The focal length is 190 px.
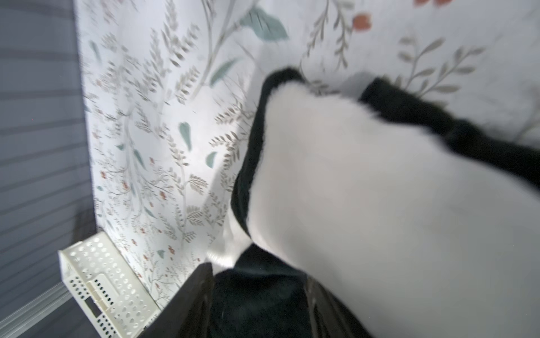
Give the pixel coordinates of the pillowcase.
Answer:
[379, 190]

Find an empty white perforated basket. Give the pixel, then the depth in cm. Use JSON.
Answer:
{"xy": [108, 292], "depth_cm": 43.6}

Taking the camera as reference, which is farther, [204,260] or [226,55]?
[204,260]

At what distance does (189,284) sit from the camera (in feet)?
0.25

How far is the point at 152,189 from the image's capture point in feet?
0.97

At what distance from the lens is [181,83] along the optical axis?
0.19 m

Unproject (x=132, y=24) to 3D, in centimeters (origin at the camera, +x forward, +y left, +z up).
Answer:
(20.2, 13.9, 14.1)

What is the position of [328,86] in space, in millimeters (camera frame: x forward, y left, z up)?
(129, -45, 51)

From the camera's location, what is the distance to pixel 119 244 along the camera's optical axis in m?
0.48

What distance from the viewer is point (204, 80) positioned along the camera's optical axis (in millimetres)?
179

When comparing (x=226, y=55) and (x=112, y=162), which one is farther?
(x=112, y=162)

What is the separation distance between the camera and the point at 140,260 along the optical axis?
43.5 cm

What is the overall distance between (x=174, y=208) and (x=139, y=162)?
0.09m

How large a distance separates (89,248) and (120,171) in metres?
0.27

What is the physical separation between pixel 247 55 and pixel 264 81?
2.7cm

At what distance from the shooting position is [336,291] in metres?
0.09

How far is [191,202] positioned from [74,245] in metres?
0.41

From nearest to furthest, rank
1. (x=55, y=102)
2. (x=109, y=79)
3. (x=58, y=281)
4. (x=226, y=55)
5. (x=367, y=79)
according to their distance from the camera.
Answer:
(x=367, y=79) < (x=226, y=55) < (x=109, y=79) < (x=55, y=102) < (x=58, y=281)

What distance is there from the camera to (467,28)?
91mm
